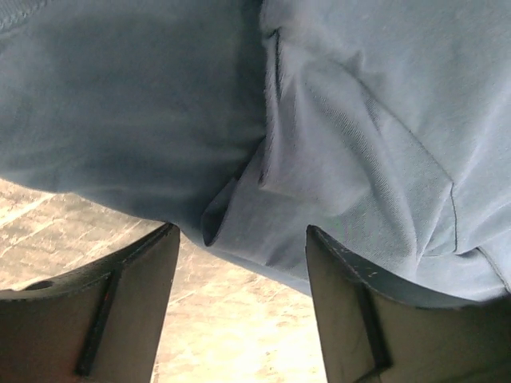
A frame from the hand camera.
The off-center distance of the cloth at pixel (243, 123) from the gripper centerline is 0.001 meters right.
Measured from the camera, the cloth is 0.132 meters away.
